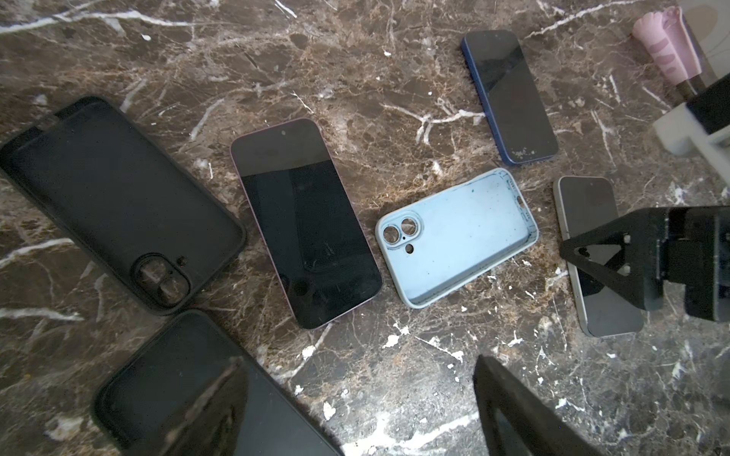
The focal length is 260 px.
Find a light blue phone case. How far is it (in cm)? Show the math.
Pixel: (475, 222)
Edges: (435, 194), (476, 276)
Span in the image = √((476 - 435)² + (276 - 194)²) = 92 px
True span ≈ 7.6 cm
Depth = focal length · true span / span in the image = 260 · 7.6 / 92 = 21.5 cm
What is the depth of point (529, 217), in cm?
24.9
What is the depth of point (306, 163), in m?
0.202
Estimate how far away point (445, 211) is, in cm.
23.1
